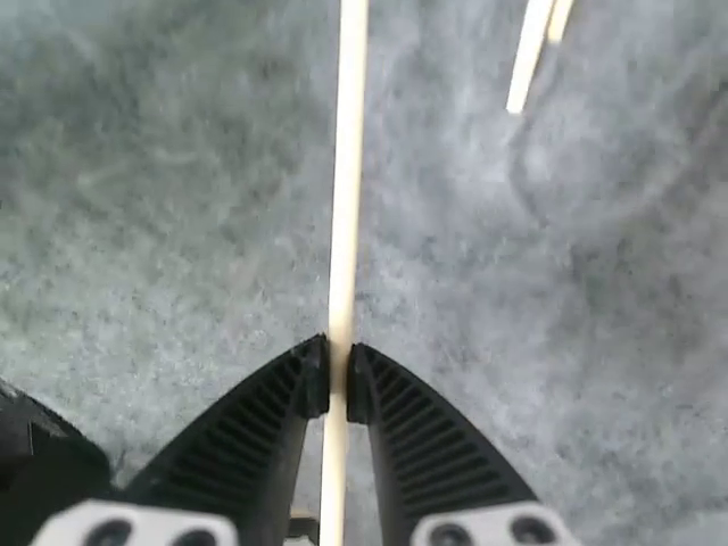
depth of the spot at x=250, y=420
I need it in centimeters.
9.9 centimeters
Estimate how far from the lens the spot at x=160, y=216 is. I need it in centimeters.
16.9 centimeters
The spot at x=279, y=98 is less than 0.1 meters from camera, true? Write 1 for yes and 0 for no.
0
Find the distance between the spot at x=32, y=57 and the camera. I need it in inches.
5.9 inches
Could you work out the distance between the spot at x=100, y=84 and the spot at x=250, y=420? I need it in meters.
0.112 meters
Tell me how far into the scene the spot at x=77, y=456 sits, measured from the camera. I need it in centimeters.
20.2 centimeters
